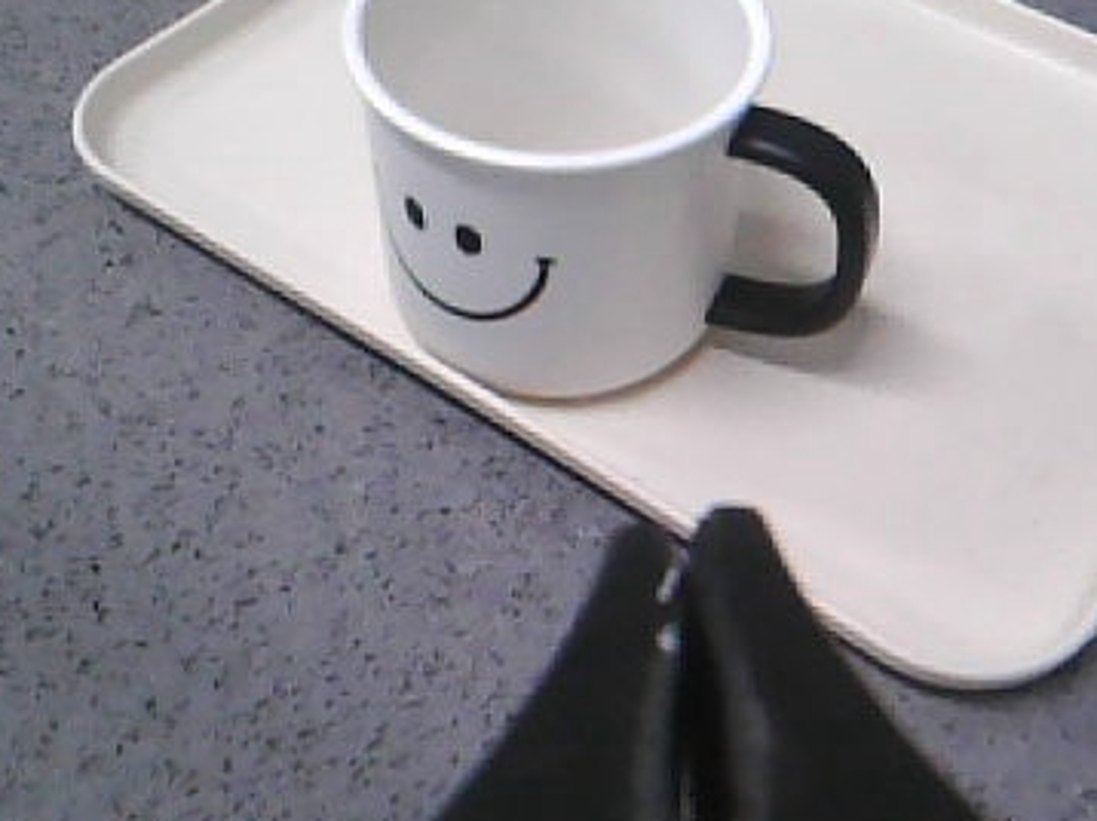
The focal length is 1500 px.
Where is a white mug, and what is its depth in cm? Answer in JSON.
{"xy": [556, 62], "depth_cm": 38.7}
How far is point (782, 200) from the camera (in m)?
0.421
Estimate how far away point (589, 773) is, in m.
0.078
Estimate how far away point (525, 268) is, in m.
0.324
